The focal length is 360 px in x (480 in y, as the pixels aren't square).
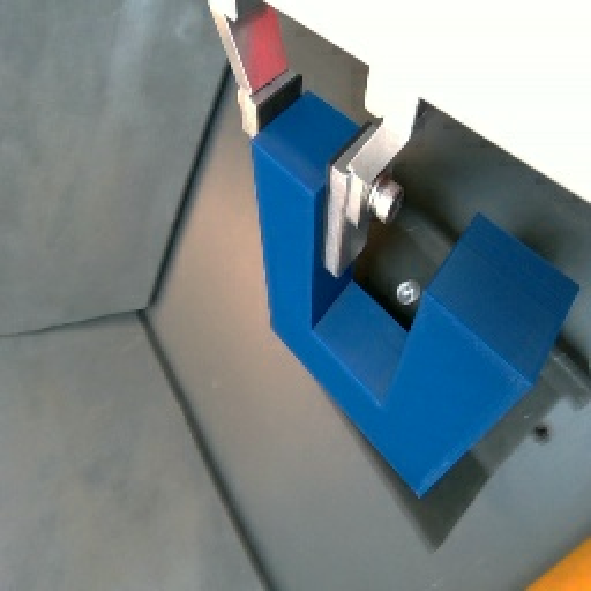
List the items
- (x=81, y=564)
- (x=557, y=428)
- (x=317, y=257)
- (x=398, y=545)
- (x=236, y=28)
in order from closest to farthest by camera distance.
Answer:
(x=236, y=28), (x=317, y=257), (x=557, y=428), (x=398, y=545), (x=81, y=564)

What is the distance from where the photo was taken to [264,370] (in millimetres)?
274

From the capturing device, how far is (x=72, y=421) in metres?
0.335

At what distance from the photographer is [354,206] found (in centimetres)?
11.2

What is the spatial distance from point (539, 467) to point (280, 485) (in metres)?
0.166

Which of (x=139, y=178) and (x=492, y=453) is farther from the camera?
(x=139, y=178)

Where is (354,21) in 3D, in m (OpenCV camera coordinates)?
(0.014, -0.044, 0.077)

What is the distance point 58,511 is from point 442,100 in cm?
36.6

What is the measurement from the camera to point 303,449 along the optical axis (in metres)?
0.253

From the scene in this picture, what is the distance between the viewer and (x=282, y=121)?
129mm

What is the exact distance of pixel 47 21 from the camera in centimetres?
26.9

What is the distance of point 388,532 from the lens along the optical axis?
21.5cm

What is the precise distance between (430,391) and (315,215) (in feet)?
0.189

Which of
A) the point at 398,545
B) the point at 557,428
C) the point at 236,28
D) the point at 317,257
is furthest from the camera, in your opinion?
the point at 398,545

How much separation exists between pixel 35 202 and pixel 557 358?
15.22 inches

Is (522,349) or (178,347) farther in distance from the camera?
(178,347)

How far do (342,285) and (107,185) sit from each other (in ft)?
0.799

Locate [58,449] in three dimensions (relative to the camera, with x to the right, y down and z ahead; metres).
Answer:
(-0.210, 0.106, 0.326)

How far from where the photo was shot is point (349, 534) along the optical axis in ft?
0.761

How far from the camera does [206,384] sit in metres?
0.317

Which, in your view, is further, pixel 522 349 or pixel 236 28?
pixel 236 28

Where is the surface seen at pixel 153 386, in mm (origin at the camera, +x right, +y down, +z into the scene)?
(-129, 66, 343)

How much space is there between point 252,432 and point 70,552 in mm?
168
